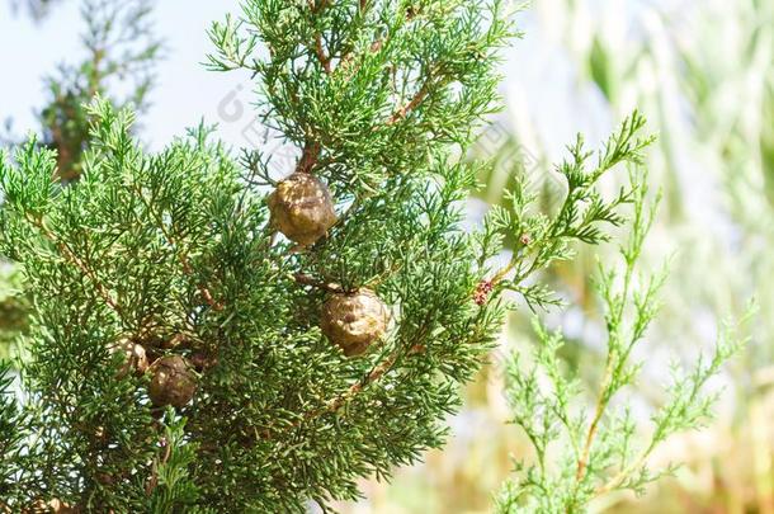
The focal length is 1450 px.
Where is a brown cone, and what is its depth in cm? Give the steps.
Pixel: (302, 208)
Edge pixels: (291, 175), (314, 243)
Apparent size = √((314 - 291)² + (243 - 175)²) = 72 px
Actual size ≈ 2.9 cm
Depth = focal length · actual size / apparent size = 1450 · 2.9 / 72 = 58.4 cm
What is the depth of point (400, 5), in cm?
62.2
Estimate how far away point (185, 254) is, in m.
0.598
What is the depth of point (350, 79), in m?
0.608
